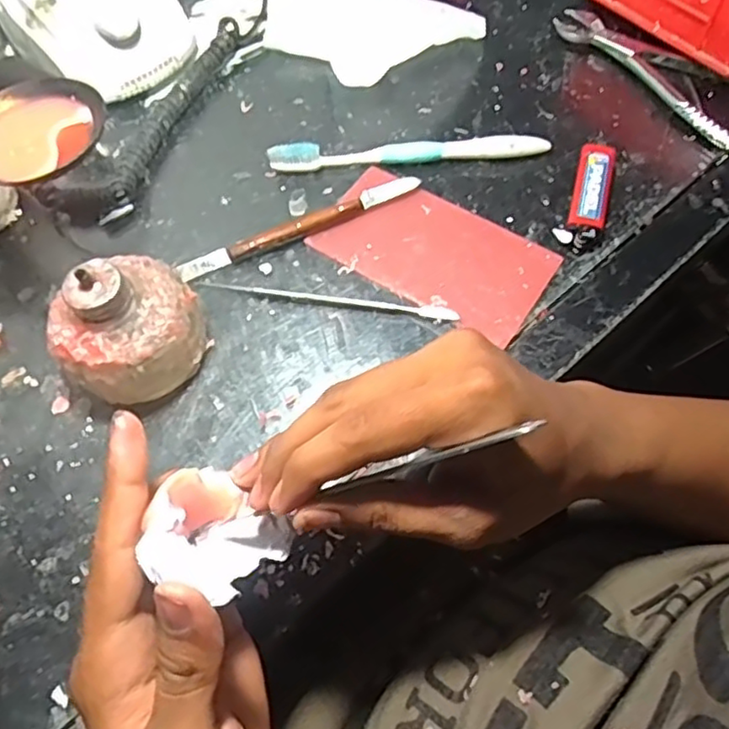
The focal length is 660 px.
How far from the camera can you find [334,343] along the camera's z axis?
38.6cm

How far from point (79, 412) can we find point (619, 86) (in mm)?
417

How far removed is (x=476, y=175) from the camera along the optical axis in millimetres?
432

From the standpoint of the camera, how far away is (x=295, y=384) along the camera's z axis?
378 mm

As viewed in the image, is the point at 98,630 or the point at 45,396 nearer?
the point at 98,630

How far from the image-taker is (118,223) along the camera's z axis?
442 mm

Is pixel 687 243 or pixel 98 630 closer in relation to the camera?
pixel 98 630

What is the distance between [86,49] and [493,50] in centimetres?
28.7

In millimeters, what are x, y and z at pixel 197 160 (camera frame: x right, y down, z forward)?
(-114, -141, 459)

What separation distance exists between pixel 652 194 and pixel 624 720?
30.2 centimetres

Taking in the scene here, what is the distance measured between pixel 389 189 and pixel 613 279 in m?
0.152

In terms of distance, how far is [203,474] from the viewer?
284 millimetres

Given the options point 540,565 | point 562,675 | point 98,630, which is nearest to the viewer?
point 98,630

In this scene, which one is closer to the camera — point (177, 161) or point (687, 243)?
point (687, 243)

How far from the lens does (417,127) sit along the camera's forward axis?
45.5 centimetres

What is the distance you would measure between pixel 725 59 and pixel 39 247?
475 mm

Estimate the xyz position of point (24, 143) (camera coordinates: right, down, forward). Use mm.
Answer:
(-169, -111, 341)

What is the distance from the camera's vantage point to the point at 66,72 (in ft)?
1.510

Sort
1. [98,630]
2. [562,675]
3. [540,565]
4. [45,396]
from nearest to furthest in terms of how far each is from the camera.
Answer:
1. [98,630]
2. [562,675]
3. [540,565]
4. [45,396]

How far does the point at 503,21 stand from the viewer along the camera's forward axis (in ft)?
1.613

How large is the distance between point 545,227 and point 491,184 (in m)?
0.049

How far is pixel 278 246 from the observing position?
412mm

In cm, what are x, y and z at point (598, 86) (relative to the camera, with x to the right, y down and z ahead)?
(17.1, -20.3, 46.0)
